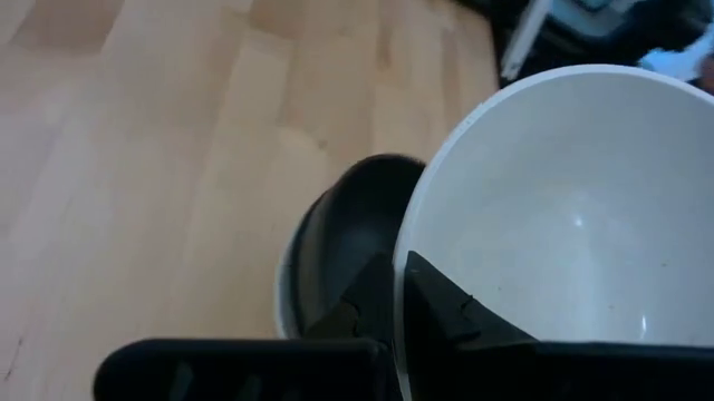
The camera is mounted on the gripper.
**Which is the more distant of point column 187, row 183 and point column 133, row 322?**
Point column 187, row 183, it's more distant.

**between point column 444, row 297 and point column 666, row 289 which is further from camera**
I'd go with point column 666, row 289.

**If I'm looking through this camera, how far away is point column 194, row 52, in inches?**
It's 12.2 in away.

